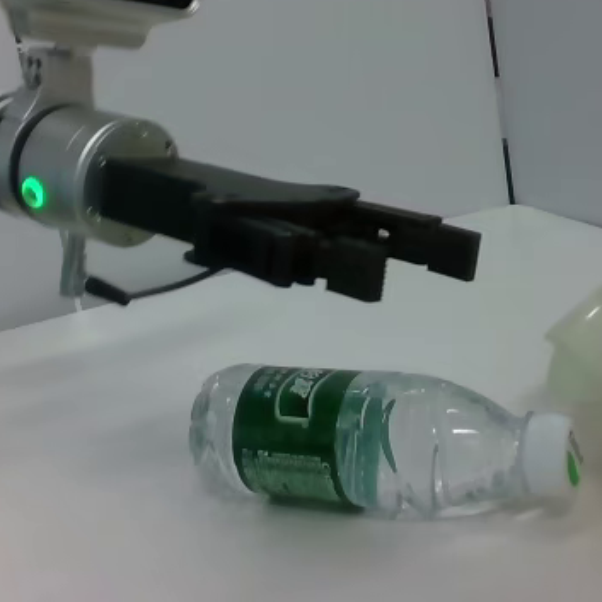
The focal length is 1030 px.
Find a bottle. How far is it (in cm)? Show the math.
Location: (393, 444)
Edges: (192, 420), (580, 466)
Span in pixels = sqrt((580 - 192)^2 + (466 - 420)^2) = 391 px
Real span: about 17.9 cm
Distance = focal length * real span / span in pixels = 1030 * 17.9 / 391 = 47.2 cm
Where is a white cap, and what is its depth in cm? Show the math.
Location: (548, 449)
Edges: (551, 415), (551, 497)
Span in pixels = 497 - 415 = 82 px
Real span: about 3.3 cm
Distance = focal length * real span / span in pixels = 1030 * 3.3 / 82 = 41.5 cm
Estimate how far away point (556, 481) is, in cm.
42.0
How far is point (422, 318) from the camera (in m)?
0.704
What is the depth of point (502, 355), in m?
0.619
